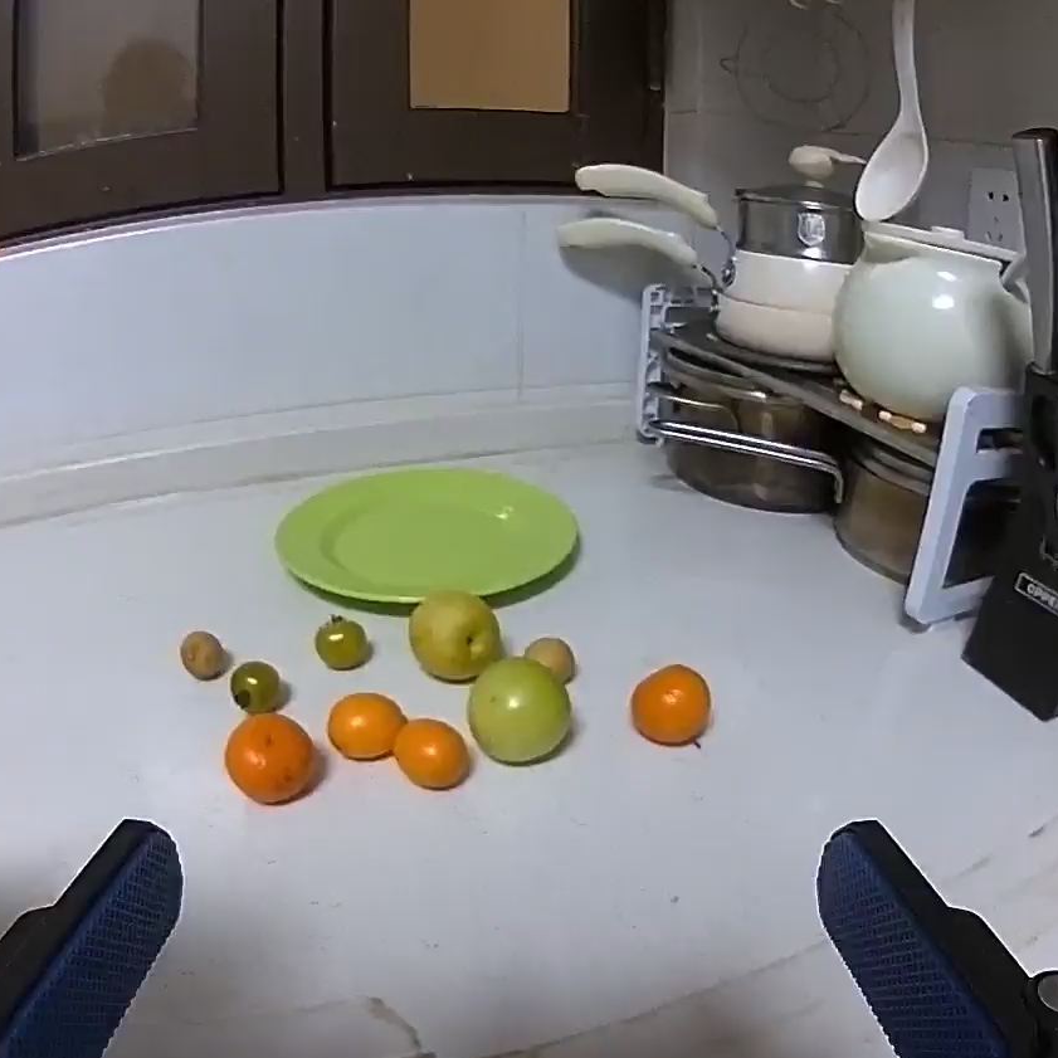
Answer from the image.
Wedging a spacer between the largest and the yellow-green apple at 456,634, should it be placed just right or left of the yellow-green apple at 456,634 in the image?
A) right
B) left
B)
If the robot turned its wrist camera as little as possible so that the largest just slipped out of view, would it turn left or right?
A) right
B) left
A)
